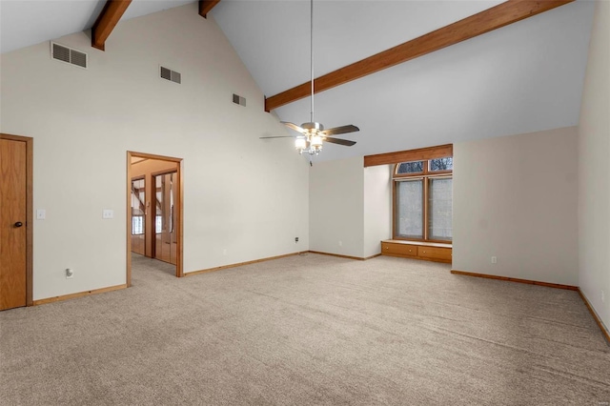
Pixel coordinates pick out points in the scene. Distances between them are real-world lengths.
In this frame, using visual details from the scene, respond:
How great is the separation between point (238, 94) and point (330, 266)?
4.27 m

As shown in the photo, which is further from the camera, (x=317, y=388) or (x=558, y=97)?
(x=558, y=97)

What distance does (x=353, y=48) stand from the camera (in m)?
4.77

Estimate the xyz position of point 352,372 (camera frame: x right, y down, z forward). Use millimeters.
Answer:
(369, 1322, 2230)

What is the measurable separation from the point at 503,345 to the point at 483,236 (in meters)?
3.20

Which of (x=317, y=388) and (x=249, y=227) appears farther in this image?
(x=249, y=227)

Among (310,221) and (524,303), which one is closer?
(524,303)

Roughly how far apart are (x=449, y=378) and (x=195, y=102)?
18.5 ft

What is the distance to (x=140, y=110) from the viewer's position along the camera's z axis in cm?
471

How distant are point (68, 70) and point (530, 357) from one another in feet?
20.8

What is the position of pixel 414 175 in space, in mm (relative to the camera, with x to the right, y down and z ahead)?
(2991, -744, 7824)

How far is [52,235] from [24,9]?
2651mm

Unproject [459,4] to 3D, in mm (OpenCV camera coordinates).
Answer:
(1975, -2534, 3641)

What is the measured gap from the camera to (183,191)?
5.27m

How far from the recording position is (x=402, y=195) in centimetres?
816

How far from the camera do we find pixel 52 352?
99.4 inches

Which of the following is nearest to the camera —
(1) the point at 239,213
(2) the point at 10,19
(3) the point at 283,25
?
(2) the point at 10,19

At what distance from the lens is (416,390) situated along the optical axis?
6.61 feet

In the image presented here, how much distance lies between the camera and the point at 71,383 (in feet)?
6.80

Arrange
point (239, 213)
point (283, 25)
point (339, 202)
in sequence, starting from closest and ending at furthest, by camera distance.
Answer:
point (283, 25), point (239, 213), point (339, 202)

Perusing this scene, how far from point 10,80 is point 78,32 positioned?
1.15 meters

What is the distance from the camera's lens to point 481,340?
277 cm

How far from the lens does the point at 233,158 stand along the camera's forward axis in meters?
6.13
